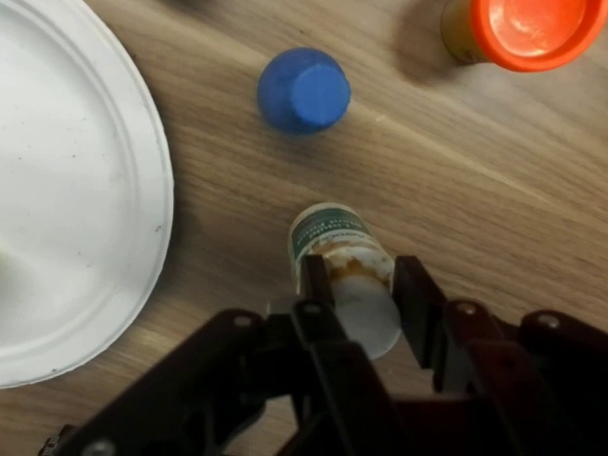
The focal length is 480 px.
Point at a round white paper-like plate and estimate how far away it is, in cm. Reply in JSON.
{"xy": [6, 130], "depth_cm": 23.7}
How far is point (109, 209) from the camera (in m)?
0.25
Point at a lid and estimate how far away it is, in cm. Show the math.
Pixel: (537, 18)
Endpoints: (472, 26), (602, 26)
Span in the image = 602 - 472 = 130 px
Real span ~ 4.9 cm
Depth = focal length * real span / span in the image = 480 * 4.9 / 130 = 18.1 cm
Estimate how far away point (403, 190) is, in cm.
25.5
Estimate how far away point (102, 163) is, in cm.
24.1
